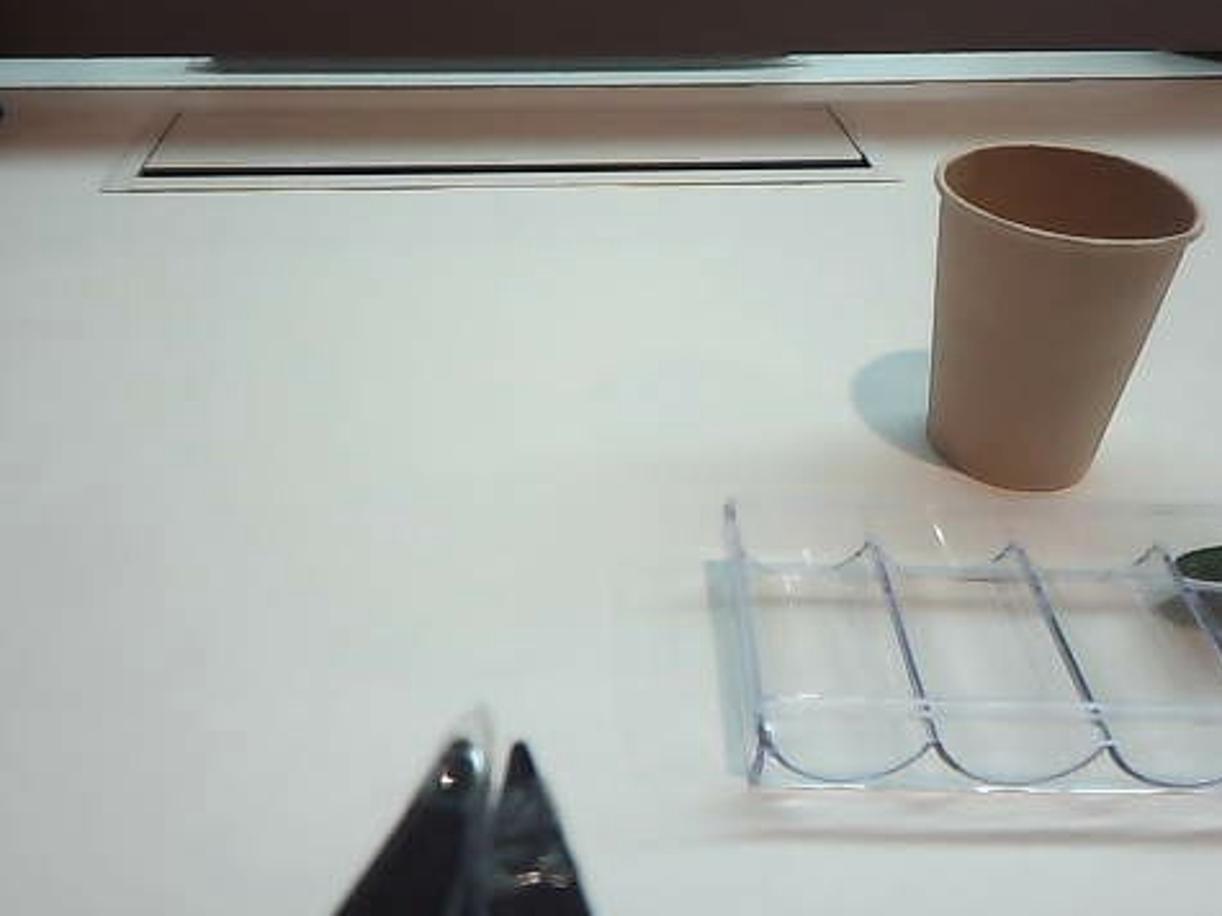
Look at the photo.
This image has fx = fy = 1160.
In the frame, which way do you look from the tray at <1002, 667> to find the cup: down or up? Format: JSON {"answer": "up"}
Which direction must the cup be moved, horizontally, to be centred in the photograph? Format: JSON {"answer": "left"}
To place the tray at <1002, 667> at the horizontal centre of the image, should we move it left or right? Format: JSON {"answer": "left"}
